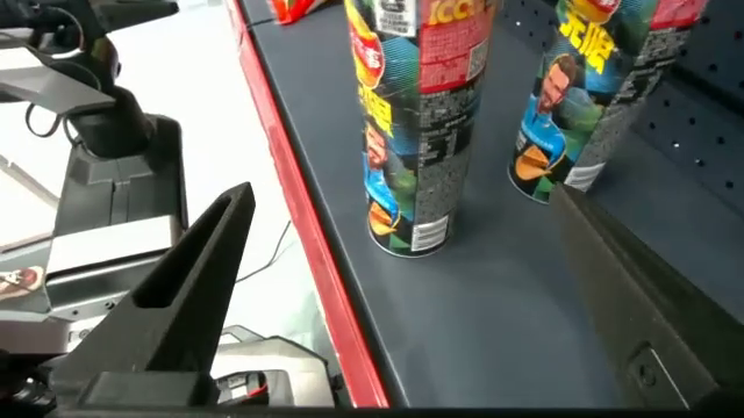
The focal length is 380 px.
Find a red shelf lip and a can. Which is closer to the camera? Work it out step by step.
Red shelf lip: pixel (347, 338), depth ≈ 26.9 cm
Can: pixel (621, 38), depth ≈ 19.9 cm
Comparison: 19.9 < 26.9
Answer: can
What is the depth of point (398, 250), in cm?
27.8
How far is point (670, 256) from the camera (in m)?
0.278
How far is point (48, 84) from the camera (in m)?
0.431
